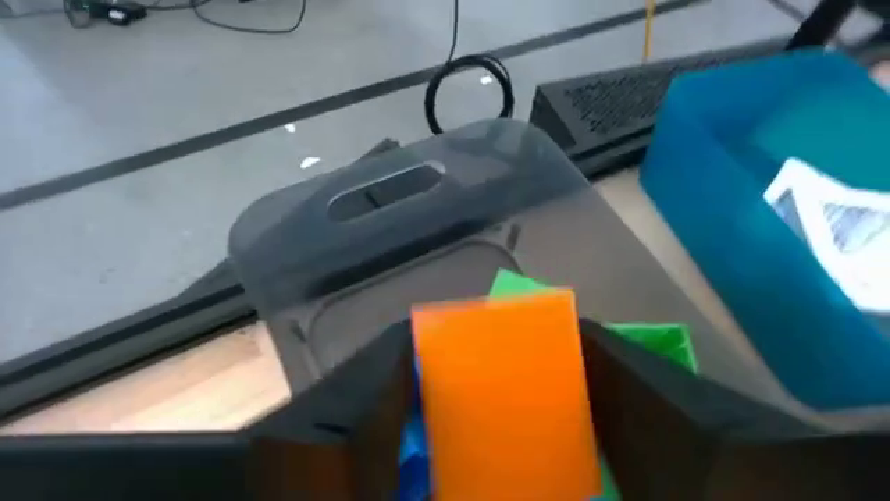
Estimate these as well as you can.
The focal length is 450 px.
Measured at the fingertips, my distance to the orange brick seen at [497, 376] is 2.6 centimeters.
